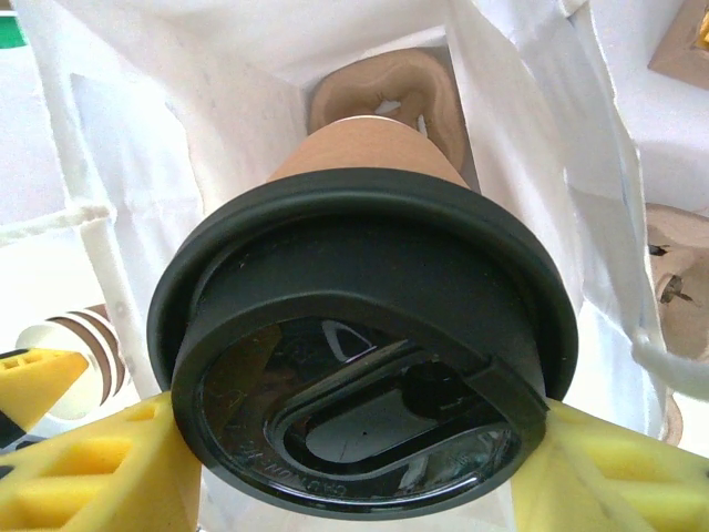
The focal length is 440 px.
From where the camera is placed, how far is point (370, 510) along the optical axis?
0.09 metres

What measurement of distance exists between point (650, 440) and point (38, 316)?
58.8 centimetres

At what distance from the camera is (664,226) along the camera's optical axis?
10.48 inches

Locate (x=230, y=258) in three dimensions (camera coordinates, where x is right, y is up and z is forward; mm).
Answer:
(-20, 1, 73)

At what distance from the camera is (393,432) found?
0.08m

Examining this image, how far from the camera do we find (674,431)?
0.29 metres

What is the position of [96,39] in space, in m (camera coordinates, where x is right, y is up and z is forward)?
(-0.078, 0.069, 0.132)

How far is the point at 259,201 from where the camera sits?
0.07 metres

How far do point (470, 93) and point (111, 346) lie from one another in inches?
12.91

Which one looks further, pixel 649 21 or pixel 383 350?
pixel 649 21

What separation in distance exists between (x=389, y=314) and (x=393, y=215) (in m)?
0.02

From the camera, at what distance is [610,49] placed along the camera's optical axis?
0.30 m

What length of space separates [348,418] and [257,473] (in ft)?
0.09

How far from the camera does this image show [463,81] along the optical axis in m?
0.28

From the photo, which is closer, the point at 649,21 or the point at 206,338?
the point at 206,338

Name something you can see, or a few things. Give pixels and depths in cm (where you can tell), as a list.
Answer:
- paper bag (166,144)
- black lid (366,333): 6.7 cm
- takeout coffee (366,155): 10.2 cm
- pulp carrier (388,78): 30.6 cm

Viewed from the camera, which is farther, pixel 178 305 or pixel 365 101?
pixel 365 101

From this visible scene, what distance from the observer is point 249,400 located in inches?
3.03
